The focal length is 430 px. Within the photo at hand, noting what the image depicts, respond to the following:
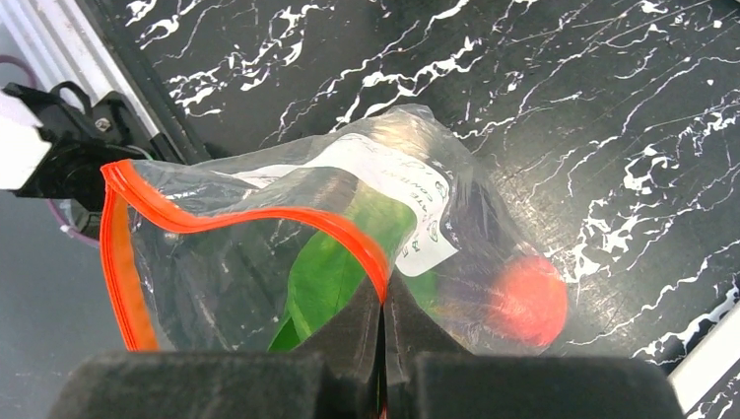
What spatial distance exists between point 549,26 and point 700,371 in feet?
1.045

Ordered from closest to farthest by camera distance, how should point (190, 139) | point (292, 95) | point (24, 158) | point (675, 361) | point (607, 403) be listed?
point (607, 403), point (24, 158), point (675, 361), point (292, 95), point (190, 139)

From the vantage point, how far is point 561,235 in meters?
0.373

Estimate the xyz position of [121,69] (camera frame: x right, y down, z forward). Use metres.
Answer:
(-0.278, -0.157, 0.493)

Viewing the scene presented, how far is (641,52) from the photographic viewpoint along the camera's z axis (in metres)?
0.363

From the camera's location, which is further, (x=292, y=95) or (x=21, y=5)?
(x=21, y=5)

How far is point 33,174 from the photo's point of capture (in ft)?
1.105

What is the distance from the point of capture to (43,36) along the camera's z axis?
0.519 metres

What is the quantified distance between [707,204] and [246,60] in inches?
17.82

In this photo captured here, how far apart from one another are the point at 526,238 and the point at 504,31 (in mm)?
191

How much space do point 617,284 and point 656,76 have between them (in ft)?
0.601

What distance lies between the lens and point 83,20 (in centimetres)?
50.8

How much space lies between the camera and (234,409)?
0.103ft

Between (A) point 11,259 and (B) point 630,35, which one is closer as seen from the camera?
(B) point 630,35

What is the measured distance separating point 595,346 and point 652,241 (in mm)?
104

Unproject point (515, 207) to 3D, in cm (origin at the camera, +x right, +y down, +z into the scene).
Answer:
(13.3, -0.2, 38.5)

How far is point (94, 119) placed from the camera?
0.487 metres

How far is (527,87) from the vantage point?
38.5 centimetres

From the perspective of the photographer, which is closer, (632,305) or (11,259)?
(632,305)

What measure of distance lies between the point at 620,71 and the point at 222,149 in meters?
0.389

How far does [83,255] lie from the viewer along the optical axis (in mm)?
495

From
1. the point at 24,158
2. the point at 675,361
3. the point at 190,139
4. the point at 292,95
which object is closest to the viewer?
the point at 24,158

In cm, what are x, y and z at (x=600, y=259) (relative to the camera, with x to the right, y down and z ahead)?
(20.3, 4.4, 36.5)
